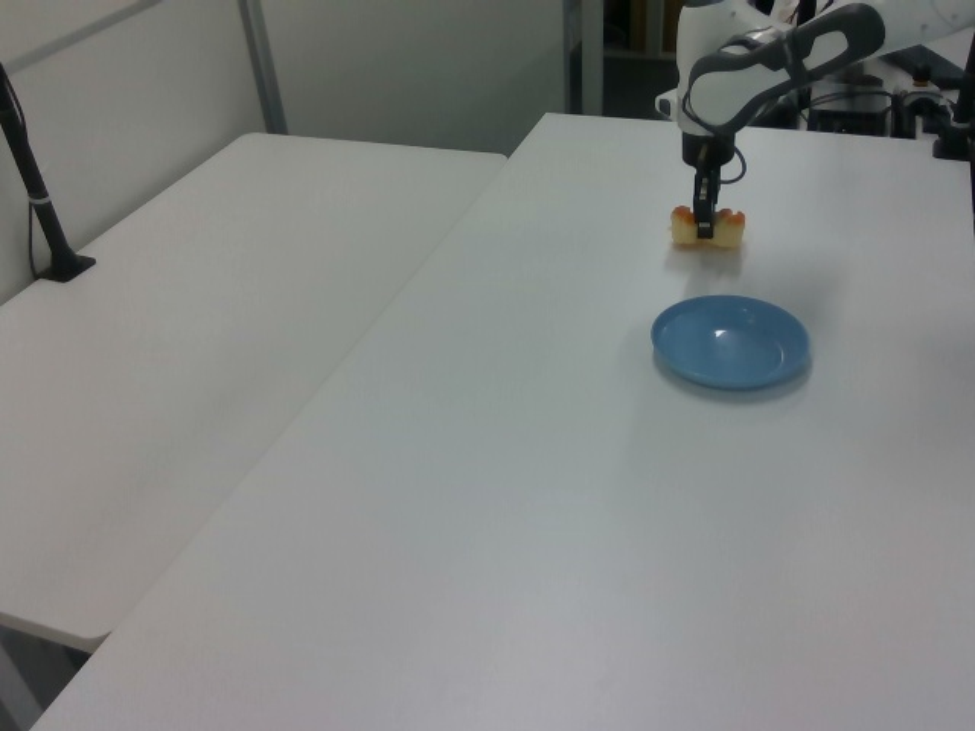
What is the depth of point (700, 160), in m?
1.329
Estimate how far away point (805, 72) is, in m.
1.062
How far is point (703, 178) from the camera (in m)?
1.346
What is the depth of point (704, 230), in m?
1.411
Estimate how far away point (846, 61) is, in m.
1.031
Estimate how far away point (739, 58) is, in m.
1.108
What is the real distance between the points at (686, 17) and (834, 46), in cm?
24.5
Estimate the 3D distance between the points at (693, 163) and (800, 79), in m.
0.277
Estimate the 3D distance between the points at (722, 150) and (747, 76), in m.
0.217
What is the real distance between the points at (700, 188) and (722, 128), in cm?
19.2
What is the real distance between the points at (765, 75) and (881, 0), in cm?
14.5
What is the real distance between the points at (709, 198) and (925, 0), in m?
0.414
